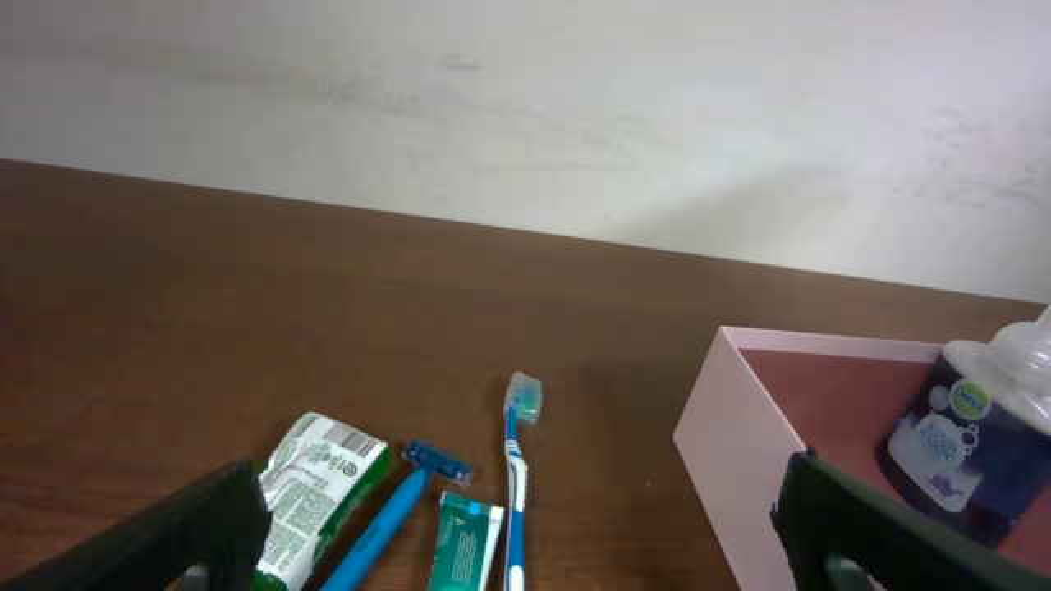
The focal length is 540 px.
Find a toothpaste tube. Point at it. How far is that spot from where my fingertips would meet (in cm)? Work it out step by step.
Where the fingertips would meet: at (522, 485), depth ≈ 9.5 cm
Toothpaste tube: at (472, 519), depth ≈ 27.1 cm
Forward = object depth - fingertip depth = 27.1 - 9.5 = 17.6 cm
Right of the fingertips ≈ -2.7 cm
Down from the fingertips ≈ 8.0 cm
Straight-line distance = √(forward² + right² + down²) = √(17.6² + (-2.7)² + 8.0²) = 19.5 cm
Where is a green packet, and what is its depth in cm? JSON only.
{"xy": [330, 460], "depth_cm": 26.2}
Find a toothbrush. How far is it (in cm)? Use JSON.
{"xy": [523, 396], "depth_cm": 35.6}
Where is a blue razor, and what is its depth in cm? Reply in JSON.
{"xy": [432, 460], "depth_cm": 30.0}
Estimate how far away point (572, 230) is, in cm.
63.7
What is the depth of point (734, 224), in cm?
63.7
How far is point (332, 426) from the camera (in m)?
0.28
